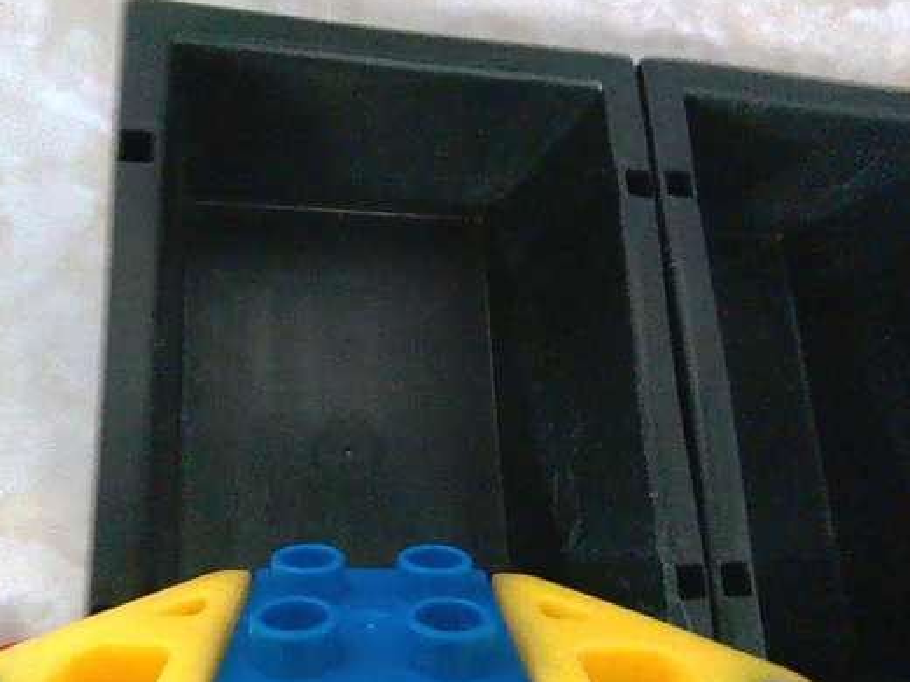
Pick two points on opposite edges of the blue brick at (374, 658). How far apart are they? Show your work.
True size ≈ 3.0 cm
Opposite edges: (224, 658), (518, 658)
Apparent size = 518 - 224 = 294 px
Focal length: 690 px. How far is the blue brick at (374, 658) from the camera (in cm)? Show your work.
Depth = focal length × true size / apparent size = 690 × 3.0 / 294 = 7.0 cm
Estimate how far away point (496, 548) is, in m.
0.211
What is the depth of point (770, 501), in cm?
23.3
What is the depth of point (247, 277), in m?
0.214
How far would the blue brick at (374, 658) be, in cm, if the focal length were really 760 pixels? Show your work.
Depth = focal length × true size / apparent size = 760 × 3.0 / 294 = 7.8 cm
